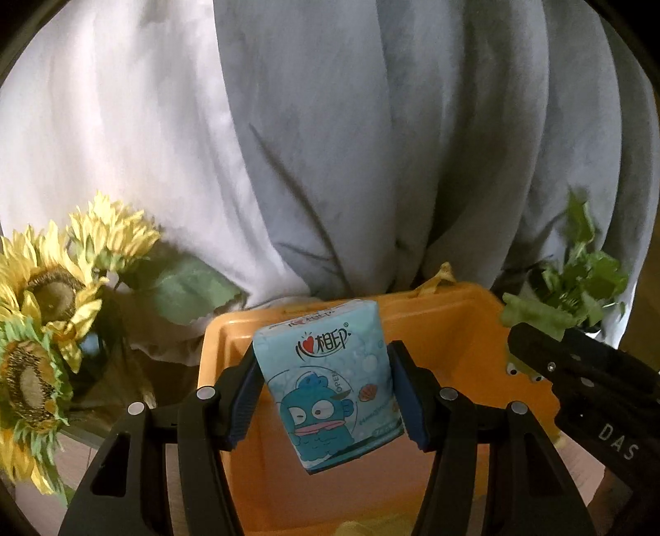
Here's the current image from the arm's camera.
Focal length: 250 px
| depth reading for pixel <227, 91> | 198 mm |
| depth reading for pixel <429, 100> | 173 mm |
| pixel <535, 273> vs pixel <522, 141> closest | Pixel <522, 141> |
